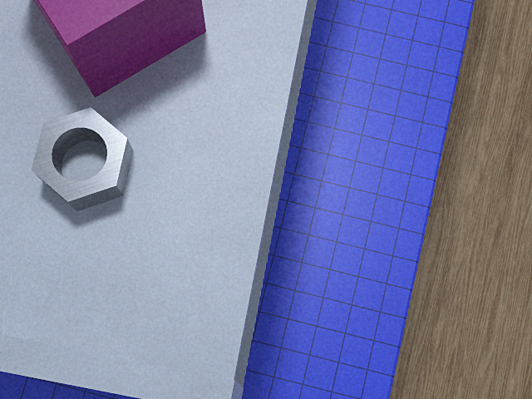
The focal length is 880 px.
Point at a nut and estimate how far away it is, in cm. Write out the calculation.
Pixel: (72, 135)
Opposite edges: (43, 123), (123, 193)
Size in the image = √((123 − 43)² + (193 − 123)²) = 106 px
Physical size ≈ 4.7 cm
Distance from the camera = focal length × physical size / size in the image = 880 × 4.7 / 106 = 39.0 cm
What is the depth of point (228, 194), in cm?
40.6
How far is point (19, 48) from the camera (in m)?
0.42
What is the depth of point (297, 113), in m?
0.64
